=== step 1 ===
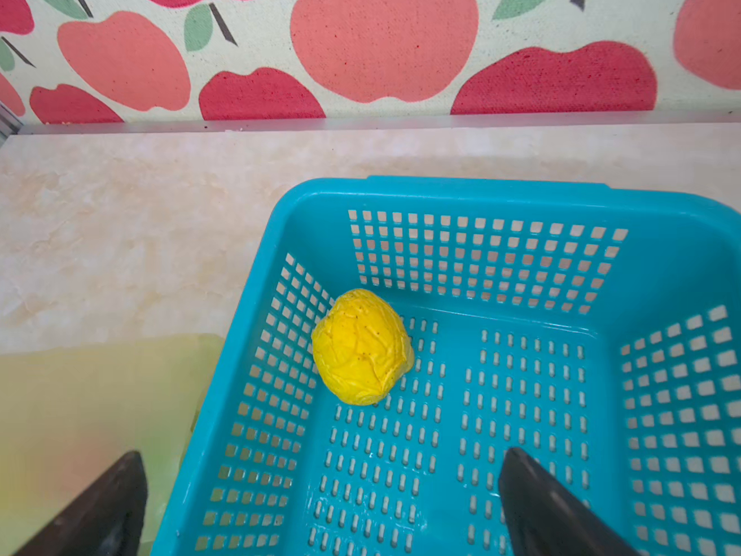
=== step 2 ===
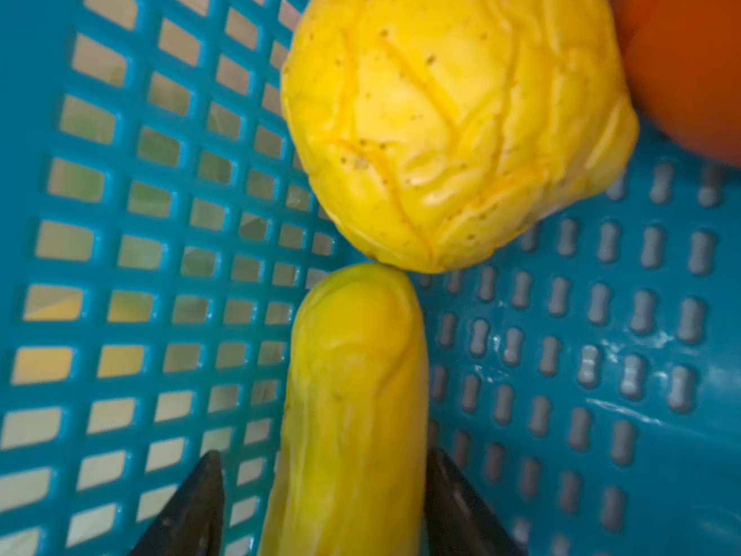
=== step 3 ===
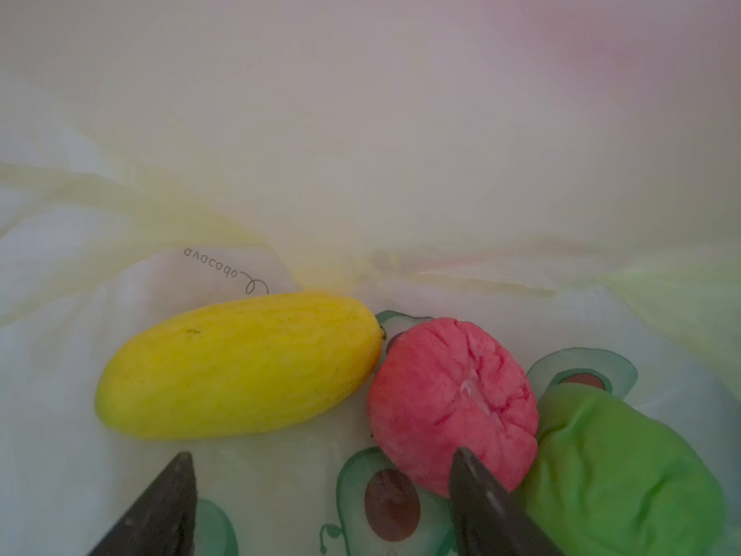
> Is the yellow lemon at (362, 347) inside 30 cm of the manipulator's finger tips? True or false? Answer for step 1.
true
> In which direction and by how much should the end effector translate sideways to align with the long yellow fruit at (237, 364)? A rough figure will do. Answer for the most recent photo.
left by 3 cm
